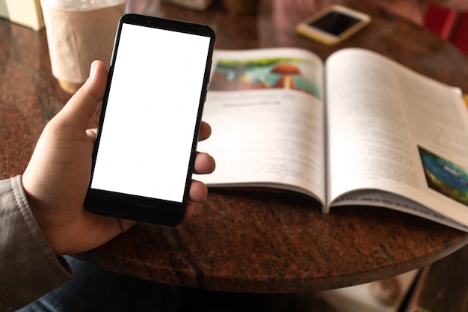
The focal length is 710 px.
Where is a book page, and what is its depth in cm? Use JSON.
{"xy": [267, 120], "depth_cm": 96.1}
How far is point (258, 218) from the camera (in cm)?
85.7
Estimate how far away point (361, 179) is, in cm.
86.9
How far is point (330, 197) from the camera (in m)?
0.878
